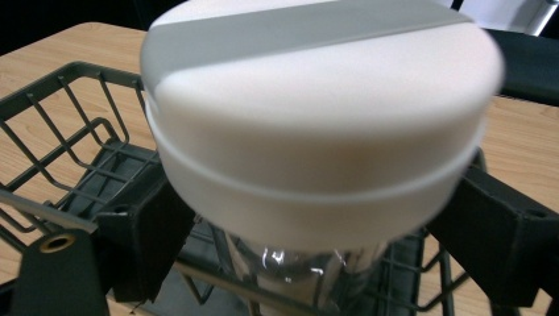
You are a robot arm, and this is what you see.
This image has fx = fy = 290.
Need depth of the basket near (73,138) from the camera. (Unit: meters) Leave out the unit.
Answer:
0.188
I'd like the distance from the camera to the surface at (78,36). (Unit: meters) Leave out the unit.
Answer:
0.457
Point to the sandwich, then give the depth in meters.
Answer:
not in this picture
